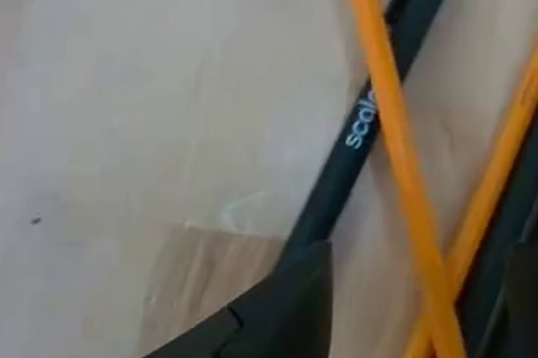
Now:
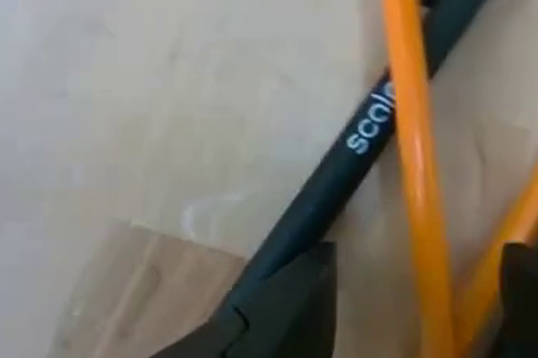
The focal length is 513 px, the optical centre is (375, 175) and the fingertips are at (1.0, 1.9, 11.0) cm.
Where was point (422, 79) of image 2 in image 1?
[395, 85]
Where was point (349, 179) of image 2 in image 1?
[351, 170]
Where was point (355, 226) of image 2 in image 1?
[359, 207]
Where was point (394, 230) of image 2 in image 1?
[389, 207]
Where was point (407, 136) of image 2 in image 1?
[390, 129]
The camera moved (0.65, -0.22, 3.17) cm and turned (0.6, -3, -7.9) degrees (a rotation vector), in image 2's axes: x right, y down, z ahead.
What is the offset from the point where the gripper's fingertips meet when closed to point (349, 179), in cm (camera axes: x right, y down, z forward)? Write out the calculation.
In image 1: (351, 170)
Lens distortion: small
Corrected for the turn = (351, 170) rotated by (-0.6, 3, 7.9) degrees = (378, 174)
Shift in x = 378 - 349 = 29 px
Pixels from centre = 378 - 375 = 3 px
Depth = (focal length * move right - pixels from centre * move ahead) / shift = (513 * 0.65 - 3 * 3.17) / 29 = (333.45 - 9.51) / 29 = 323.94 / 29 = 11.2 cm
Right of the camera = (x - centre x) * depth / focal length = (349 - 375) * 11.2 / 513 = -0.6 cm
Down from the camera = (y - centre y) * depth / focal length = (179 - 175) * 11.2 / 513 = 0.1 cm
Offset = (right, down, depth) - fingertips = (-0.6, 0.1, 11.2) - (1.0, 1.9, 11.0) = (-1.6, -1.8, 0.2) cm
Between the fingers? maybe
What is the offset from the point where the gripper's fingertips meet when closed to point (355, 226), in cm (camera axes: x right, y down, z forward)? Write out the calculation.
In image 1: (359, 207)
Lens distortion: small
Corrected for the turn = (359, 207) rotated by (-0.6, 3, 7.9) degrees = (381, 212)
Shift in x = 381 - 355 = 26 px
Pixels from centre = 381 - 375 = 6 px
Depth = (focal length * move right - pixels from centre * move ahead) / shift = (513 * 0.65 - 6 * 3.17) / 26 = (333.45 - 19.02) / 26 = 314.43 / 26 = 12.1 cm
Right of the camera = (x - centre x) * depth / focal length = (355 - 375) * 12.1 / 513 = -0.5 cm
Down from the camera = (y - centre y) * depth / focal length = (226 - 175) * 12.1 / 513 = 1.2 cm
Offset = (right, down, depth) - fingertips = (-0.5, 1.2, 12.1) - (1.0, 1.9, 11.0) = (-1.5, -0.7, 1.1) cm
Between the fingers? maybe
